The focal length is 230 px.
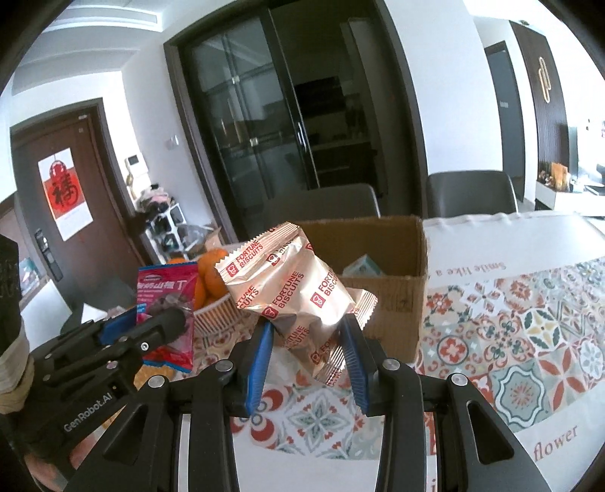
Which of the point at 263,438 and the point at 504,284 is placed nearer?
the point at 263,438

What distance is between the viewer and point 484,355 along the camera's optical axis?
23.5 cm

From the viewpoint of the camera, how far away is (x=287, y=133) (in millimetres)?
1373

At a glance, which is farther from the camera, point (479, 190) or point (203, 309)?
point (479, 190)

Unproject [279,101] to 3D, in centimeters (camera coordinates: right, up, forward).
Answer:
(-17.0, 102.9, 125.5)

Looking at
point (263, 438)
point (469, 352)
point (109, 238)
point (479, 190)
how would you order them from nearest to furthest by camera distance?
point (263, 438)
point (469, 352)
point (479, 190)
point (109, 238)

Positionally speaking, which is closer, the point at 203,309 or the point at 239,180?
the point at 203,309

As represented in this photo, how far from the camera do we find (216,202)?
5.431ft

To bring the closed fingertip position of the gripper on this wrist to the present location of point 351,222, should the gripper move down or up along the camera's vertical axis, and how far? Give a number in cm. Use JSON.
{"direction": "up", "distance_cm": 9.5}

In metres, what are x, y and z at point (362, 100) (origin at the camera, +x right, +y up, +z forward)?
(0.377, 1.065, 1.258)

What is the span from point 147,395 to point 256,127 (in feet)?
5.44

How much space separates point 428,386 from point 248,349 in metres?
0.07

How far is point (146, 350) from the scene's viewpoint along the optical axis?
4.18 inches

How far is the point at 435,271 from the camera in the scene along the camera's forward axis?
1.364 ft

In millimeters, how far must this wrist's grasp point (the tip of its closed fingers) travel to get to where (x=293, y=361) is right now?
236

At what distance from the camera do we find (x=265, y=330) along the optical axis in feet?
0.33

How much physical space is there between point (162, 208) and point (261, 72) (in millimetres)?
1221

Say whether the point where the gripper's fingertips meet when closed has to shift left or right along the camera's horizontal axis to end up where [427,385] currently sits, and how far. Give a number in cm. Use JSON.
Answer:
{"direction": "right", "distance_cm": 4.3}

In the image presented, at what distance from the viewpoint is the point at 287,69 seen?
3.648 feet

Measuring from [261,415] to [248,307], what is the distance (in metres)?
0.25

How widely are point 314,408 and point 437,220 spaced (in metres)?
0.57

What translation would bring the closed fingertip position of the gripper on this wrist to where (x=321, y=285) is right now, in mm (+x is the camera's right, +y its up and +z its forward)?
(6, 25, -16)

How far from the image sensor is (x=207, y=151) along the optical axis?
1.52 m

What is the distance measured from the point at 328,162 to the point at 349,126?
12.18 inches

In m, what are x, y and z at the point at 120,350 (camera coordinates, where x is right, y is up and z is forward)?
(-0.094, -0.046, 0.084)

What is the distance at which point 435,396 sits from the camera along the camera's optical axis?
0.06 m

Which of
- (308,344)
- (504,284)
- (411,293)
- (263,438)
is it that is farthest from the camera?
(504,284)
